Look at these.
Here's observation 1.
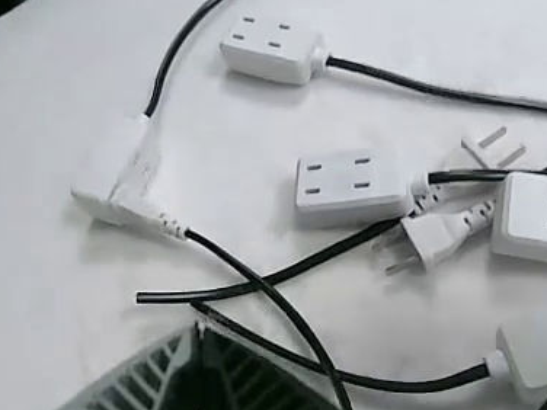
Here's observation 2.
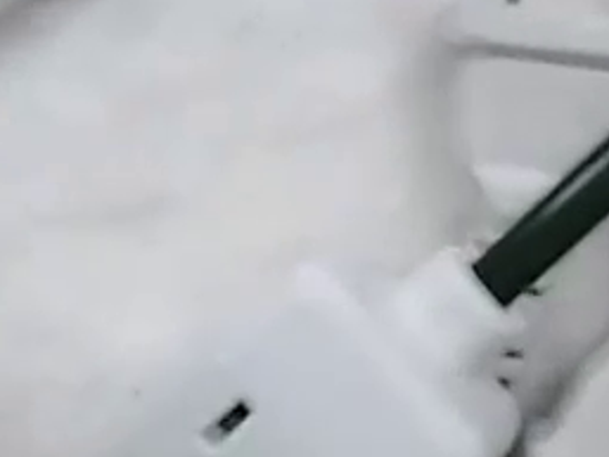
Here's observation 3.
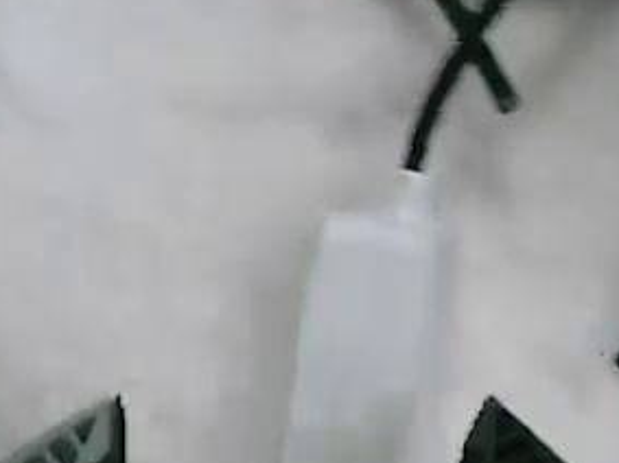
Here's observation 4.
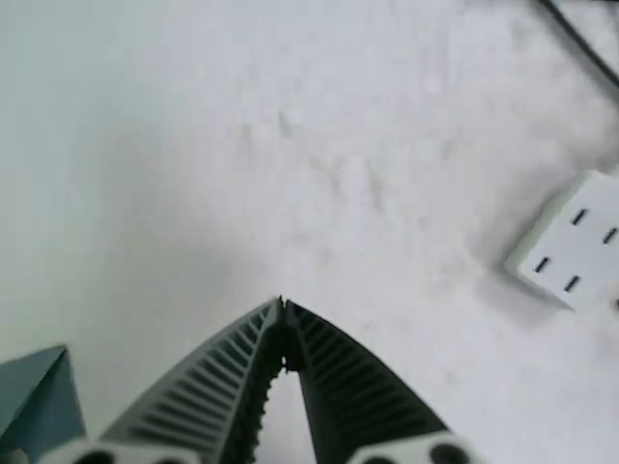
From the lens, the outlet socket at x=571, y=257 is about 17 cm away.
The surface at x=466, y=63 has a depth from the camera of 19 cm.
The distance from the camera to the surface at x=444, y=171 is 19 cm.
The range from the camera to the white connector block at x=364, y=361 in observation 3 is 17 cm.
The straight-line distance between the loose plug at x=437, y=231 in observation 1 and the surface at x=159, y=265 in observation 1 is 13 cm.
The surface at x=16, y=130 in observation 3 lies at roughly 20 cm from the camera.
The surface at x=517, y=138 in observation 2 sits 11 cm from the camera.
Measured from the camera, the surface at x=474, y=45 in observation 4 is 19 cm away.
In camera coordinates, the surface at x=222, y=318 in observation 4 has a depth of 22 cm.
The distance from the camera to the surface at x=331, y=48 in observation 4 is 21 cm.
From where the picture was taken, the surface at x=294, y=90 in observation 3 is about 18 cm away.
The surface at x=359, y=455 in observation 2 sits 11 cm from the camera.
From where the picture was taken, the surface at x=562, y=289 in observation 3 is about 17 cm away.
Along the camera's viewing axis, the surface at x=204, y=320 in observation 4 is 22 cm out.
